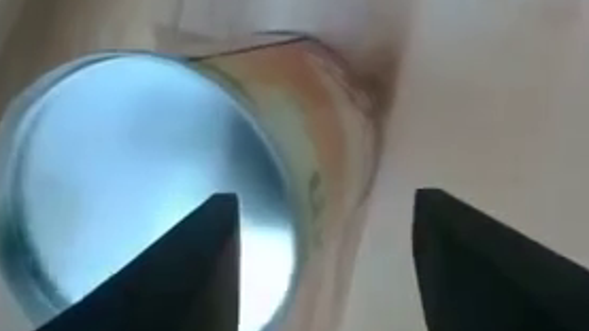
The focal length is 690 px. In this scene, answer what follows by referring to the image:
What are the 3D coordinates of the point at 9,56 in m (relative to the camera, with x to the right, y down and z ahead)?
(-0.103, -0.039, 0.241)

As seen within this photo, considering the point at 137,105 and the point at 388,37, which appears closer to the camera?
the point at 137,105

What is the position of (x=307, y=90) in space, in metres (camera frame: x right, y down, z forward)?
(0.003, -0.017, 0.151)

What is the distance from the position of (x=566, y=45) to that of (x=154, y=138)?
130 mm

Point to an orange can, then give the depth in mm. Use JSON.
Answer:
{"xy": [137, 202], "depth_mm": 126}

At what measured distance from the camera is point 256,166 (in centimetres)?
12.3

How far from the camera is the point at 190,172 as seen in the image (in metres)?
0.124

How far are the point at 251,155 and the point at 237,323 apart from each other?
3.4 centimetres

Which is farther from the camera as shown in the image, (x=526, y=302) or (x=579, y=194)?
(x=579, y=194)

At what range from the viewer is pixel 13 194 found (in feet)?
0.421

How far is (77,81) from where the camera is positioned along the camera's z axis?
0.123 metres

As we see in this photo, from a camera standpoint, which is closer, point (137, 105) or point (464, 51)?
point (137, 105)

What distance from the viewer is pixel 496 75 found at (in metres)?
0.204

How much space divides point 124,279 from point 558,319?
44 millimetres

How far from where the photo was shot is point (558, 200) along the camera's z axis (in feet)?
0.681

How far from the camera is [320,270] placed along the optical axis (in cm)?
23.1

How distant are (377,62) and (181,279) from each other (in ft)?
0.484

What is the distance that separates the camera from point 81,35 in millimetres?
232
